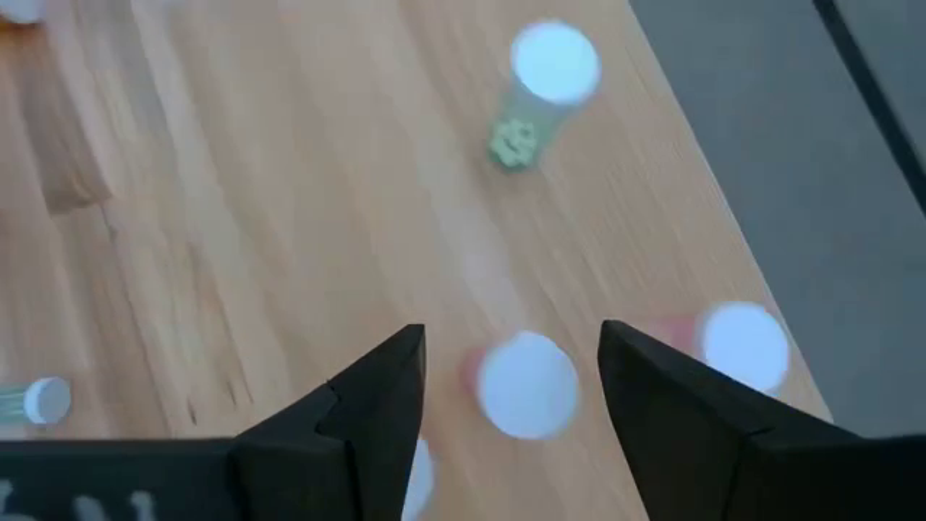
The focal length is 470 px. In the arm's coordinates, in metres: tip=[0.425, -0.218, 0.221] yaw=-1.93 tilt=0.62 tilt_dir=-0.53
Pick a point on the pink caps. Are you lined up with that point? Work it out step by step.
Pink caps: pixel (528, 384)
Spot straight below the gripper: (503, 347)
Gap right in the picture ≈ 0.007 m
Gap up in the picture ≈ -0.010 m
Picture right, in the arm's axes = (cos(yaw), sin(yaw)) = (cos(-1.93), sin(-1.93)) = (-0.352, -0.936)
Picture up, in the arm's axes = (-sin(yaw), cos(yaw)) = (0.936, -0.352)
Move = gap right · picture right + gap up · picture up = 0.007 · (-0.352, -0.936) + (-0.010) · (0.936, -0.352) = (-0.012, -0.003) m
Goal = tip + move = (0.425, -0.218) + (-0.012, -0.003) = (0.413, -0.221) m
Distance to move = √((-0.012)² + (-0.003)²) = 0.012 m
Lined up (within 0.02 m)? 0.012 < 0.02, so yes
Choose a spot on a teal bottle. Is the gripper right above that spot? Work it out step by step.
Teal bottle: pixel (538, 89)
Spot straight below the gripper: (503, 347)
Gap right in the picture ≈ 0.011 m
Gap up in the picture ≈ 0.075 m
Picture right, in the arm's axes = (cos(yaw), sin(yaw)) = (cos(-1.93), sin(-1.93)) = (-0.352, -0.936)
Picture up, in the arm's axes = (-sin(yaw), cos(yaw)) = (0.936, -0.352)
Move = gap right · picture right + gap up · picture up = 0.011 · (-0.352, -0.936) + 0.075 · (0.936, -0.352) = (0.066, -0.037) m
Goal = tip + move = (0.425, -0.218) + (0.066, -0.037) = (0.491, -0.255) m
Distance to move = √(0.066² + (-0.037)²) = 0.076 m
Lined up (within 0.02 m)? 0.076 ≥ 0.02, so no
